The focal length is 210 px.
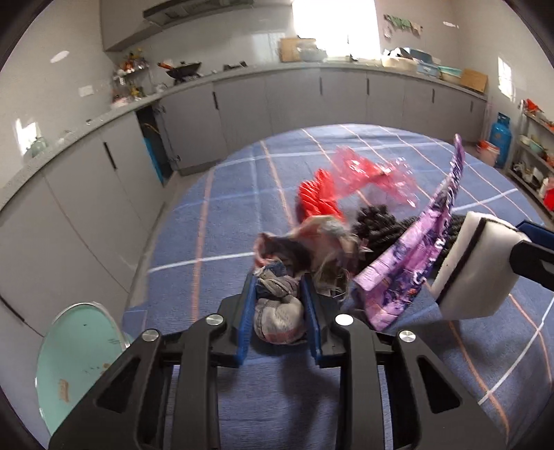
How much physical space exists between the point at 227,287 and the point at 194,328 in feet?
0.280

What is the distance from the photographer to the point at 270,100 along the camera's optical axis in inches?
56.39

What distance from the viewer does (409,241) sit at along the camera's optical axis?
131 mm

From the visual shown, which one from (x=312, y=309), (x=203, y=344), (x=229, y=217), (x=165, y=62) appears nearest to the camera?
(x=203, y=344)

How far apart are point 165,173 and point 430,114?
266.6 cm

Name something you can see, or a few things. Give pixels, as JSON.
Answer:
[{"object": "round teal bin", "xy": [76, 360]}]

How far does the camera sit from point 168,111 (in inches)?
52.08

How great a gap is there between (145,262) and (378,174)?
115.5 cm

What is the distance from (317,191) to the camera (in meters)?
0.202

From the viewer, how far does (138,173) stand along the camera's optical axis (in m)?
1.002

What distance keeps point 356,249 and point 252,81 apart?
1.641m

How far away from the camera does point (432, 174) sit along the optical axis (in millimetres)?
258

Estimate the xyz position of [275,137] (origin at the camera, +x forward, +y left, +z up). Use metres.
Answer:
(0.382, 0.004, 0.170)

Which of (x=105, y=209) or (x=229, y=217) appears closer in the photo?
(x=229, y=217)

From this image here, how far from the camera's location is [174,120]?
4.558 feet

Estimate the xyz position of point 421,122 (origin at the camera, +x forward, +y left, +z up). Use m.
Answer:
(1.634, -1.494, 1.093)

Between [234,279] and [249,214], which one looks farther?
[249,214]

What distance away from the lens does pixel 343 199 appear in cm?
23.1
